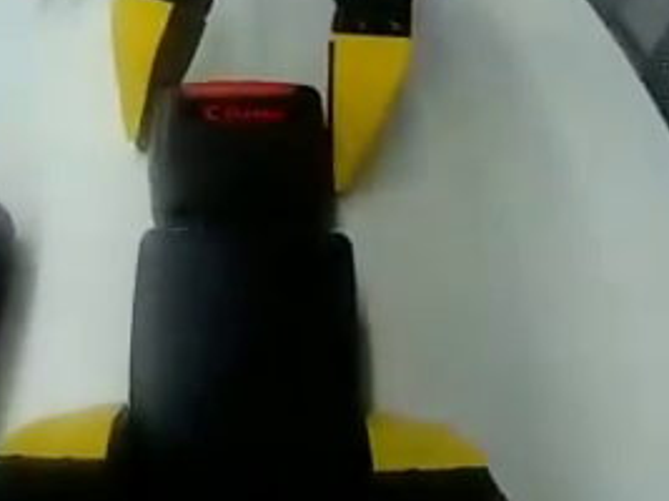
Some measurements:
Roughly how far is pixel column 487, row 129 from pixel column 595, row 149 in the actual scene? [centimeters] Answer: 5.2cm
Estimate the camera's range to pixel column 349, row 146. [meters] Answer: 0.155m
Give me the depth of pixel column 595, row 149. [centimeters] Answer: 19.8cm
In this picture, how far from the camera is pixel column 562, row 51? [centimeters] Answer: 22.5cm
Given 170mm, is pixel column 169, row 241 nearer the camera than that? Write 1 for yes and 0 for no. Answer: 1
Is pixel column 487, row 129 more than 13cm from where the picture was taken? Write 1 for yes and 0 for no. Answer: 1
